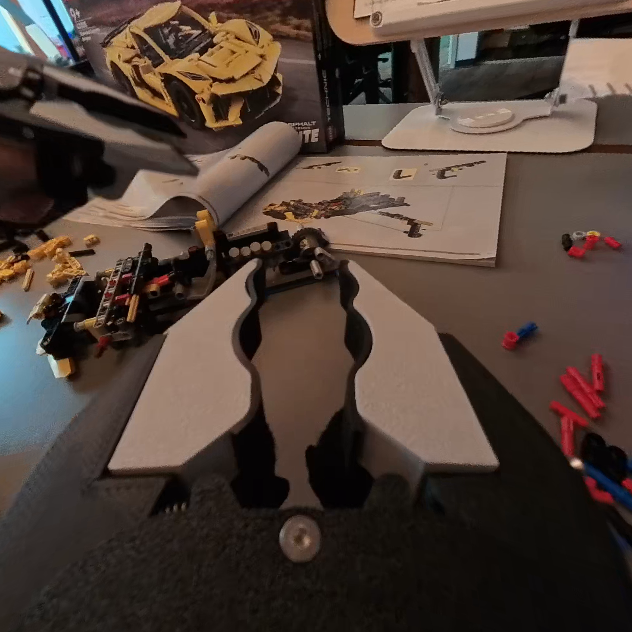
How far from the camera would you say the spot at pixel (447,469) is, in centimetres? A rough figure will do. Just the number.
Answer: 6
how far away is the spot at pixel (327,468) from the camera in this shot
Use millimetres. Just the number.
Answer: 175
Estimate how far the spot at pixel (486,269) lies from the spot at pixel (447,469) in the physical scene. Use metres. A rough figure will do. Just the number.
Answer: 0.22
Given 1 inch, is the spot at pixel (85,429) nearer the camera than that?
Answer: no
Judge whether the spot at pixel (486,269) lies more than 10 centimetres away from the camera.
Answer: yes
